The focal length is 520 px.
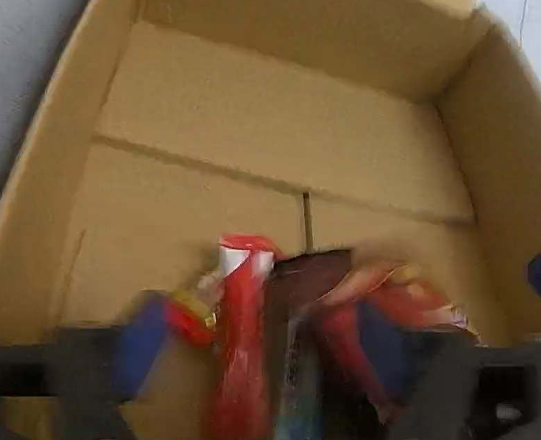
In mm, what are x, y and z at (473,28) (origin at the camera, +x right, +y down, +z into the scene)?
(161, -148, 367)

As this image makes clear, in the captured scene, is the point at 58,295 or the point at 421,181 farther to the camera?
the point at 421,181

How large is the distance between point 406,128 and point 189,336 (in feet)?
0.828

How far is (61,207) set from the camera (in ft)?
0.731

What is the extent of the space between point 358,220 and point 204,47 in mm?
172

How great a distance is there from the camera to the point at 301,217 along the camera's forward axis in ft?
1.025

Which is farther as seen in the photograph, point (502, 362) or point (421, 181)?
point (421, 181)

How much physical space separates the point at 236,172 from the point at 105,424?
252 millimetres

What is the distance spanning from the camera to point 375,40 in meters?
0.380

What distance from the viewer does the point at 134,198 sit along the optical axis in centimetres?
27.7

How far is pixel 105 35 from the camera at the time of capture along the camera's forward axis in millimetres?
242

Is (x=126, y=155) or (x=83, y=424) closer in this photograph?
(x=83, y=424)

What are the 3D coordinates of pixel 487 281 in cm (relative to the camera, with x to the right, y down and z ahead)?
(14.7, 4.3, 33.0)

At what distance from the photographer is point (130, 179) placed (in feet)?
0.928

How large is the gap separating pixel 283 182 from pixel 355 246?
59mm

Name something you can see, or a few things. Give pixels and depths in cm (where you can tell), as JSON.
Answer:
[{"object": "open cardboard box", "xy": [278, 103], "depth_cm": 36.3}, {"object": "thin red stick packet", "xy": [240, 340]}]

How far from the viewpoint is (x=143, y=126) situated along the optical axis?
0.305 m

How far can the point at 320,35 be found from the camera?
1.235ft
